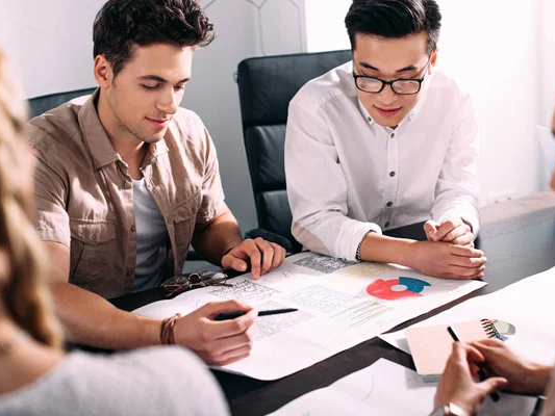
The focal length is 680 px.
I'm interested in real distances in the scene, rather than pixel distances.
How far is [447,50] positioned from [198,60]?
3.45 ft

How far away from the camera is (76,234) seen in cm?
154

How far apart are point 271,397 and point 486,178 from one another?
2390mm

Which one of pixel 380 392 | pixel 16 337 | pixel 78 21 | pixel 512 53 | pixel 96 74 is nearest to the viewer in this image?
pixel 16 337

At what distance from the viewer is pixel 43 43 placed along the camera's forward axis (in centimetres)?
233

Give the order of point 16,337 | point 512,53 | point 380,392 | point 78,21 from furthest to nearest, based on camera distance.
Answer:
point 512,53 → point 78,21 → point 380,392 → point 16,337

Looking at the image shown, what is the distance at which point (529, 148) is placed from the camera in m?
3.28

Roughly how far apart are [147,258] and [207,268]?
107 cm

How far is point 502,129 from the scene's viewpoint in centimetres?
313

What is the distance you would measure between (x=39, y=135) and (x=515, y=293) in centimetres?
106

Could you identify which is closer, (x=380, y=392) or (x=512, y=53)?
(x=380, y=392)

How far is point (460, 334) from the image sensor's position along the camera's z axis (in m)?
1.11

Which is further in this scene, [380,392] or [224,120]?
[224,120]

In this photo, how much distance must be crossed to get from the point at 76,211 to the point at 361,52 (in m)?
0.78

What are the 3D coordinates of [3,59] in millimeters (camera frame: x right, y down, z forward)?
(-220, -119, 548)

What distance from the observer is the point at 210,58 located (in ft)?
8.84

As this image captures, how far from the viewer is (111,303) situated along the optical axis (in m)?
1.34

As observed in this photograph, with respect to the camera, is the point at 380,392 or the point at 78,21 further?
the point at 78,21

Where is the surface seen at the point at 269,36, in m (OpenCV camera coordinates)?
(-0.03, -0.67, 2.65)

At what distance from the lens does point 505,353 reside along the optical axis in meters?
0.99

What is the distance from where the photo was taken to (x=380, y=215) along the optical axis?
1957 mm

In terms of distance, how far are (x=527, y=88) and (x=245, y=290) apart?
90.8 inches

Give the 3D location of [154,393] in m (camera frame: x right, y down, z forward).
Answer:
(-0.10, 0.15, 0.56)
